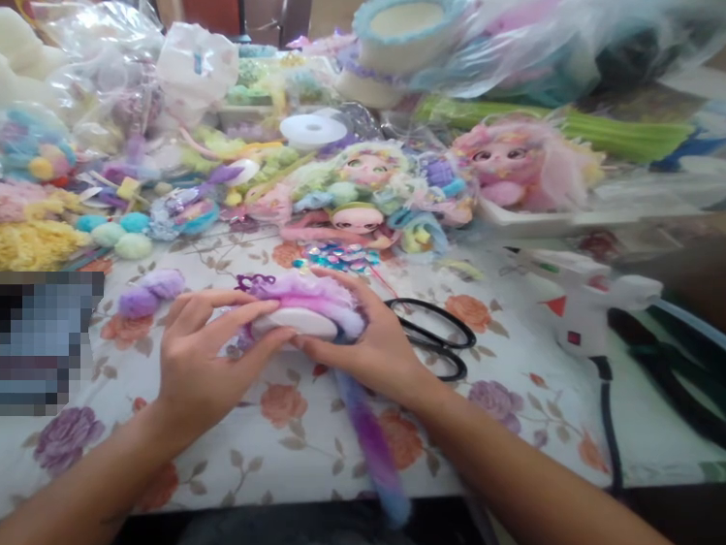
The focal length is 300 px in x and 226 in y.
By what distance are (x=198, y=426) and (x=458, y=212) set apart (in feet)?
1.174

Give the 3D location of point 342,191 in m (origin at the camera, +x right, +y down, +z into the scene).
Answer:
(-0.025, -0.129, 0.362)

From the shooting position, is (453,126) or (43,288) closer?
(43,288)

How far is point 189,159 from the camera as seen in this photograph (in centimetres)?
35.8

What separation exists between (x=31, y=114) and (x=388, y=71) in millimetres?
483

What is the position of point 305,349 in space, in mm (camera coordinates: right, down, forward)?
(-45, 77, 237)

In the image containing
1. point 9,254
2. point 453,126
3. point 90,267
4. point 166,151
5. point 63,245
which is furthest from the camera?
point 453,126

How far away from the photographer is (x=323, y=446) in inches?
10.27

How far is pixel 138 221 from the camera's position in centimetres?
29.3

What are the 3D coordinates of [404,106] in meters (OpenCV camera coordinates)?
(0.068, -0.373, 0.528)

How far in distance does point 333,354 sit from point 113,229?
0.293 meters

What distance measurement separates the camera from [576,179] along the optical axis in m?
0.382

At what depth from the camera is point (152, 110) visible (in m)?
0.364

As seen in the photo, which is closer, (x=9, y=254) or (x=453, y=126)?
(x=9, y=254)

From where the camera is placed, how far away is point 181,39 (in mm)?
353

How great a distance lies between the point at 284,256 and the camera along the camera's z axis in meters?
0.360

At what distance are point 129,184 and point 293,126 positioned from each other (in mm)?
247

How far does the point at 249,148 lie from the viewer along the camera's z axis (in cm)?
36.7

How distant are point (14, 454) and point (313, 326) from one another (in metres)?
0.266

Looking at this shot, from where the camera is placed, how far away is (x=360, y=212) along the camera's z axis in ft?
1.206

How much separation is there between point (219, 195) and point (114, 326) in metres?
0.240

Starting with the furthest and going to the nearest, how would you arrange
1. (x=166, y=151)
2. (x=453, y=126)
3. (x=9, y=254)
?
(x=453, y=126) > (x=166, y=151) > (x=9, y=254)

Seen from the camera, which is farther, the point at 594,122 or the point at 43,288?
the point at 594,122
